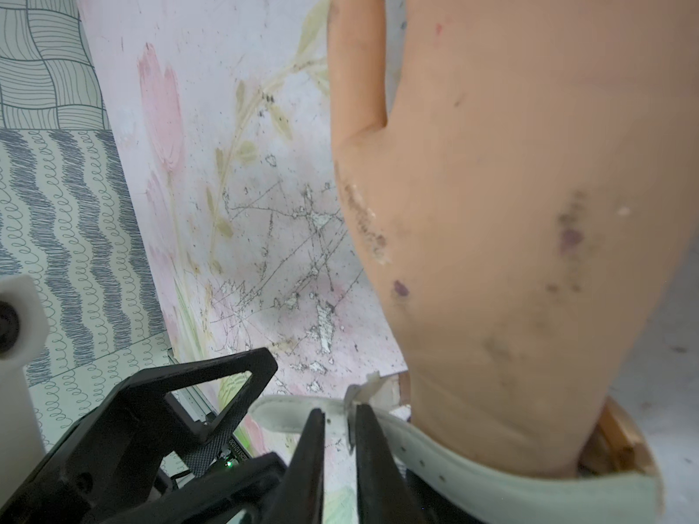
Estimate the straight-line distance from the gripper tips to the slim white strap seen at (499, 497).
About 4.6 centimeters.
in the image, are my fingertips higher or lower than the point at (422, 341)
Lower.
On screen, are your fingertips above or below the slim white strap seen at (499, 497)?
Above.
